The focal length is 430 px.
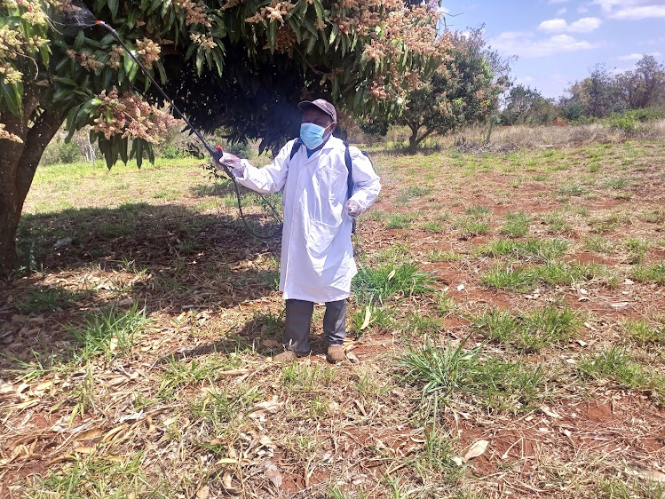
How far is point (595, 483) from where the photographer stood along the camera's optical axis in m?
2.01

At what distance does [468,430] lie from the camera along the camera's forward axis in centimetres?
240

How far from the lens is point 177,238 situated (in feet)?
18.8

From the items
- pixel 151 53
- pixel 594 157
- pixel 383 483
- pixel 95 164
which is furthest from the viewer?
pixel 95 164

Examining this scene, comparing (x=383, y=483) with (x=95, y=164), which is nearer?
(x=383, y=483)

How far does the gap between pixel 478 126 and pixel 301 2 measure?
19864mm

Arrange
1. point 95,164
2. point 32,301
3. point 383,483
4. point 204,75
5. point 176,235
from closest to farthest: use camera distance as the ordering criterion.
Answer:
point 383,483 → point 32,301 → point 204,75 → point 176,235 → point 95,164

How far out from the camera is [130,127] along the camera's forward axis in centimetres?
256

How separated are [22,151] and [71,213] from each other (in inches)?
156

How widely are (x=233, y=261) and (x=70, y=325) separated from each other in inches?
73.3

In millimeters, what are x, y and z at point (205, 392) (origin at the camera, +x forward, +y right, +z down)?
(2700, -790, 887)

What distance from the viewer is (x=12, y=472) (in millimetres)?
2203

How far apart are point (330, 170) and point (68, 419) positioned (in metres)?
2.19

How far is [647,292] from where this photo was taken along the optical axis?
3.67m

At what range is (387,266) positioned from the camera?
4.15 m

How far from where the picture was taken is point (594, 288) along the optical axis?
383 cm

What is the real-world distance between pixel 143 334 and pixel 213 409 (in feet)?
3.91

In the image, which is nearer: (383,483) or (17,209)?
(383,483)

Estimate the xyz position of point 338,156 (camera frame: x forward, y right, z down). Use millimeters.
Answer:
(2914, 42, -622)

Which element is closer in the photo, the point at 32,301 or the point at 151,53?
the point at 151,53

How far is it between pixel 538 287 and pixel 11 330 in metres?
4.45

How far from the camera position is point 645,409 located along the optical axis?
245 centimetres

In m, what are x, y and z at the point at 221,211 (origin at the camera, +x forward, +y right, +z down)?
(7.64, -1.95, -0.66)
